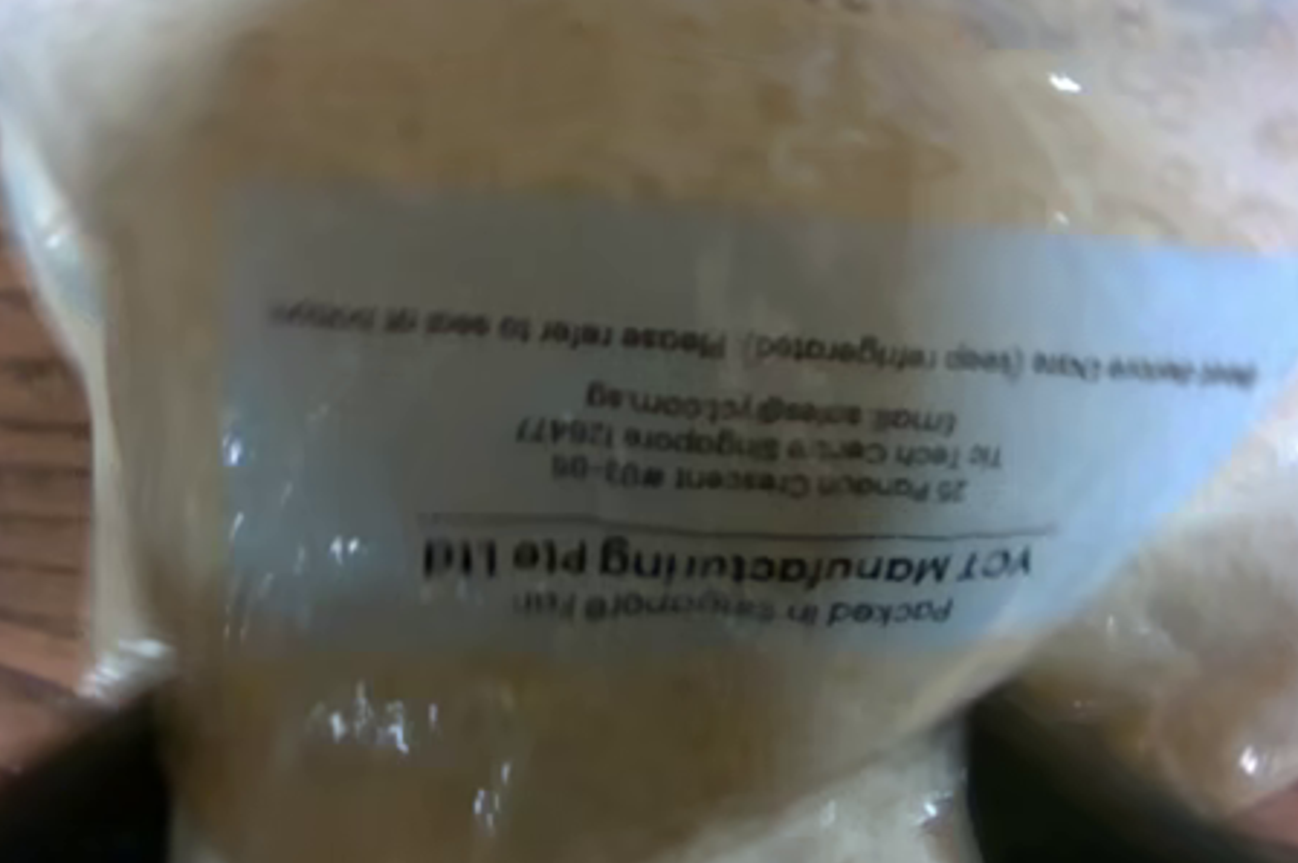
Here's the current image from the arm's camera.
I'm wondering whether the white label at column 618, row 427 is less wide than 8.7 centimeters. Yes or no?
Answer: yes
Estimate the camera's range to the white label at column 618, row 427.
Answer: The white label at column 618, row 427 sits about 0.087 meters away.
